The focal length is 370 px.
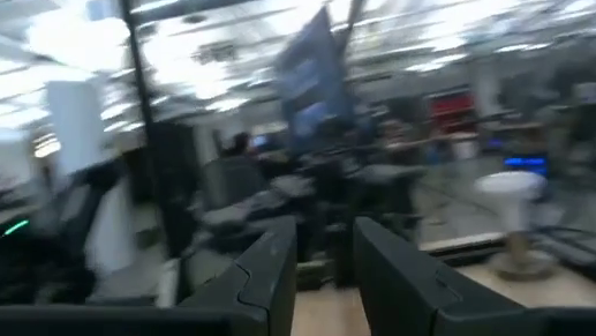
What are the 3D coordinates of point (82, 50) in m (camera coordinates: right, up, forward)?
(-2.177, 1.187, 3.686)

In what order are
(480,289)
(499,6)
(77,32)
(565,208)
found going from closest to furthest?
1. (480,289)
2. (565,208)
3. (77,32)
4. (499,6)

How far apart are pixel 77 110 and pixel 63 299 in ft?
11.376

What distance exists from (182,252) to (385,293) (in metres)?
0.758

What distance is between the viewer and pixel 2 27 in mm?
3402

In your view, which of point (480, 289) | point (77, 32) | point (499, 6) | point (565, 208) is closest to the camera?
point (480, 289)

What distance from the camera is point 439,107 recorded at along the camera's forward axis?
4.101 metres

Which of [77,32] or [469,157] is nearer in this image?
[77,32]

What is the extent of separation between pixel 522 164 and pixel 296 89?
349.2cm

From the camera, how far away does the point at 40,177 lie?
150.11 inches

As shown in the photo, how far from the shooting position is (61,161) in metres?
3.530

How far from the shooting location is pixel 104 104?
3.847 m

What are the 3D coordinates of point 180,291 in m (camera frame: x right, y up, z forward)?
(-0.244, -0.255, 0.768)

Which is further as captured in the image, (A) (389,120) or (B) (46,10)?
(A) (389,120)

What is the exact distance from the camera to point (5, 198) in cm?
331.4

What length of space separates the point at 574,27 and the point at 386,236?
15.821 feet

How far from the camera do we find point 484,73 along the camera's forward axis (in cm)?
399.2

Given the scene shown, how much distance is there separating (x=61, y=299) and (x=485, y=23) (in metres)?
4.457

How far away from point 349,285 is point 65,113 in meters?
3.784

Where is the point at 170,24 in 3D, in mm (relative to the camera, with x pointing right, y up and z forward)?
(-1352, 1509, 3887)

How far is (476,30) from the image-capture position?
4.010 m

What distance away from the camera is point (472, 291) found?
0.064 meters
